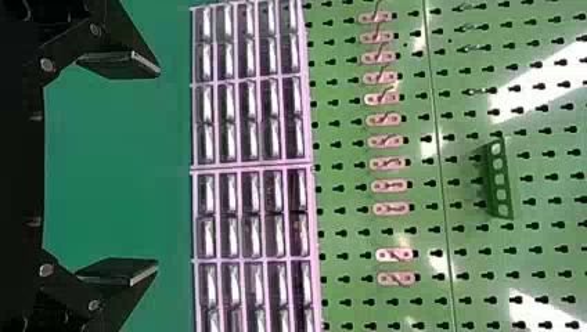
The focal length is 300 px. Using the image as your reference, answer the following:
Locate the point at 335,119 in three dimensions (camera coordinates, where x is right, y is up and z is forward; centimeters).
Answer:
(9.4, 11.4, 69.4)

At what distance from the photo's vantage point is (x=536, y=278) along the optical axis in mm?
610

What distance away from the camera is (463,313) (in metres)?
0.620

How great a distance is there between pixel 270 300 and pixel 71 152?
0.379 meters

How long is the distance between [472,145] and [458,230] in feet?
0.615

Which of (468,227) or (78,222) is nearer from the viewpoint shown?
(78,222)

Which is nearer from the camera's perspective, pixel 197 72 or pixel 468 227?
pixel 197 72

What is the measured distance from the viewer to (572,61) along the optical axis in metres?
0.646

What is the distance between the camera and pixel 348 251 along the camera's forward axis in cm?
65.9

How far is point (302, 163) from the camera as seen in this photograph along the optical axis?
535 mm

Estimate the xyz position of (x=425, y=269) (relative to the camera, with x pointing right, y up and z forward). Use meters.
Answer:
(0.280, -0.215, 0.638)

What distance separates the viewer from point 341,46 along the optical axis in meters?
0.710

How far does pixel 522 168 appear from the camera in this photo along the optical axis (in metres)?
0.636

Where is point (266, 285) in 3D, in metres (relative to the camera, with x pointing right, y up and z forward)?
(-0.050, -0.204, 0.521)

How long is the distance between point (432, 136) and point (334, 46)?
1.017 feet

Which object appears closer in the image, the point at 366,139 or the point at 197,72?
the point at 197,72

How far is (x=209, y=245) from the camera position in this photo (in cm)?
53.5

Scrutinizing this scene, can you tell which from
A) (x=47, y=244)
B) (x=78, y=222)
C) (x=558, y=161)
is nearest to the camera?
(x=47, y=244)

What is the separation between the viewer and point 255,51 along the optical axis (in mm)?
567

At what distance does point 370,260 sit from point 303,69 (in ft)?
1.413

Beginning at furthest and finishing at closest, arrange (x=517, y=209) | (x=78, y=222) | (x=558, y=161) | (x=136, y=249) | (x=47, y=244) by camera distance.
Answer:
(x=558, y=161), (x=517, y=209), (x=136, y=249), (x=78, y=222), (x=47, y=244)

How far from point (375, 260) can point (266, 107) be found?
402 millimetres

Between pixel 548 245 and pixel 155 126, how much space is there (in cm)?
79.1
